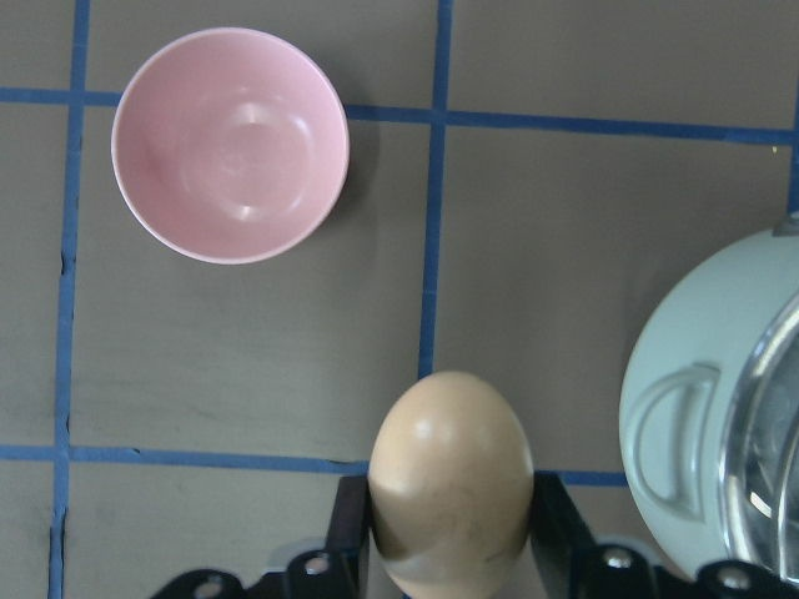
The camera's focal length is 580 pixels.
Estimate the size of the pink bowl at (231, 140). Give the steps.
Real size ~ 13.5 cm
Edges: (111, 145), (347, 145)
Size in the image = 347 - 111 = 236 px
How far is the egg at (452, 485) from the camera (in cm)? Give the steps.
Real size ~ 4.1 cm
Edges: (368, 485), (532, 485)
Size in the image = 532 - 368 = 164 px
Depth = focal length * real size / size in the image = 580 * 4.1 / 164 = 14.5 cm
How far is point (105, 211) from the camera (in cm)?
38.1
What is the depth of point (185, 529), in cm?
38.7
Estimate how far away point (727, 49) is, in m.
0.381
